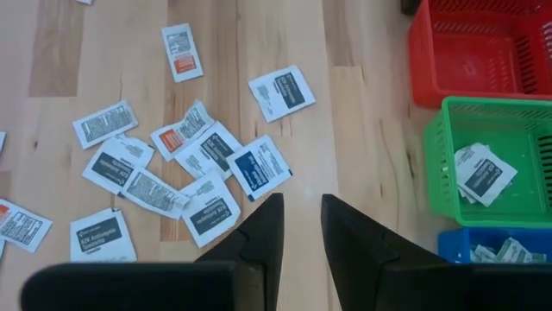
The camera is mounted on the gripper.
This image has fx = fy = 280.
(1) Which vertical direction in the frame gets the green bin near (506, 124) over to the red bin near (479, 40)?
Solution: Up.
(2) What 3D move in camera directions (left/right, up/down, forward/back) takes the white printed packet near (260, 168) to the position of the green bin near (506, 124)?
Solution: Right by 256 millimetres / up by 44 millimetres / forward by 8 millimetres.
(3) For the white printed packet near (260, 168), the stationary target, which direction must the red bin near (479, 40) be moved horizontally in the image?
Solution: Left.
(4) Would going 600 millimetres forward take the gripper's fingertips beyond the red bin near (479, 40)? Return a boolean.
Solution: True
